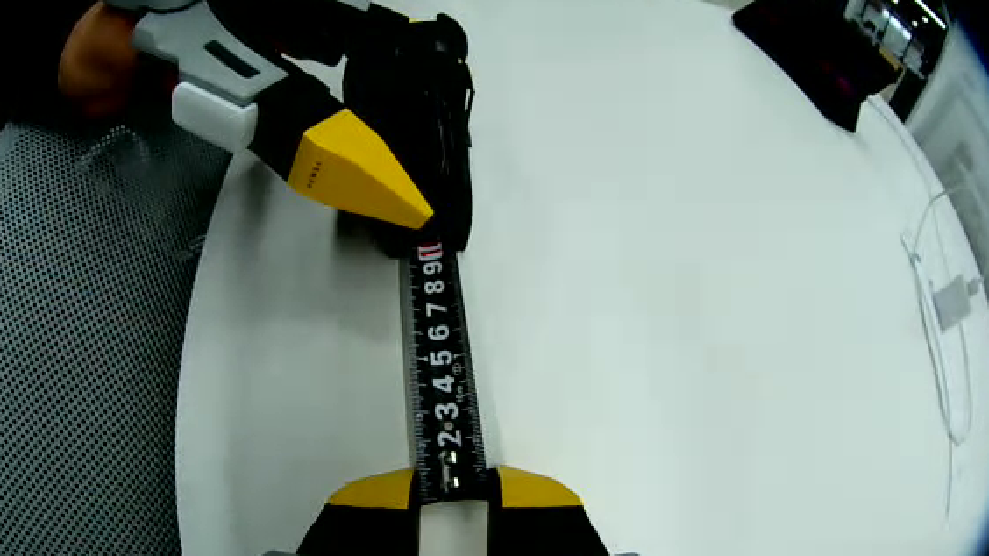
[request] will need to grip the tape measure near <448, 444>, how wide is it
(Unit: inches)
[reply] 0.9 inches
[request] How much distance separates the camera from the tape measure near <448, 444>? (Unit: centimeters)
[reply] 10.9 centimeters
